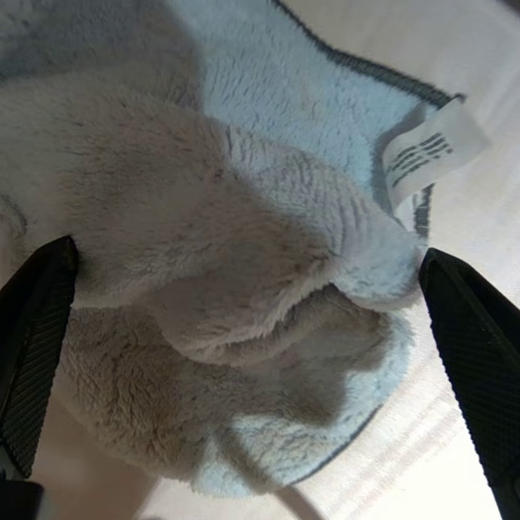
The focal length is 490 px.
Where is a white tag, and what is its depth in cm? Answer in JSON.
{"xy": [427, 150], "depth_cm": 15.7}
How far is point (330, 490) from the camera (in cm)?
17.8
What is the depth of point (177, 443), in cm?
15.5
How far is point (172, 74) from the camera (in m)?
0.14
